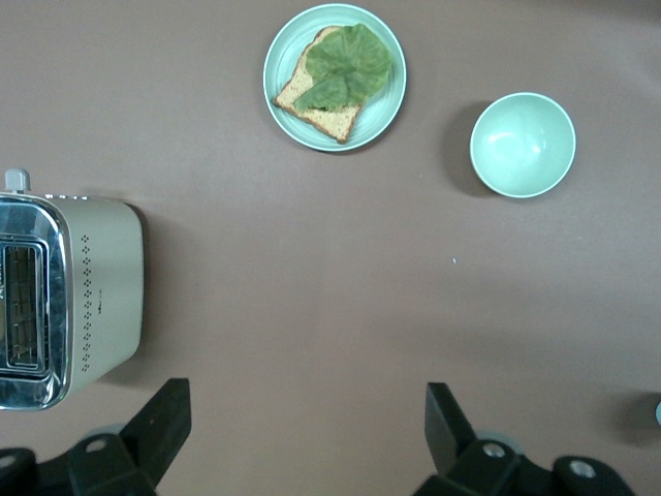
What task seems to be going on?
Making a sandwich
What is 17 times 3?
17 times 3 is 51.
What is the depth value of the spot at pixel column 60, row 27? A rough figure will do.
59 cm
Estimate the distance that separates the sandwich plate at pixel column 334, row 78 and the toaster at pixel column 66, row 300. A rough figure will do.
43 cm
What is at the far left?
It is a toaster with a shiny metal top and pale sides.
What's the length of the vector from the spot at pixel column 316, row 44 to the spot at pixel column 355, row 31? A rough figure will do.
6 cm
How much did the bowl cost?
The photo can't show what the bowl cost.
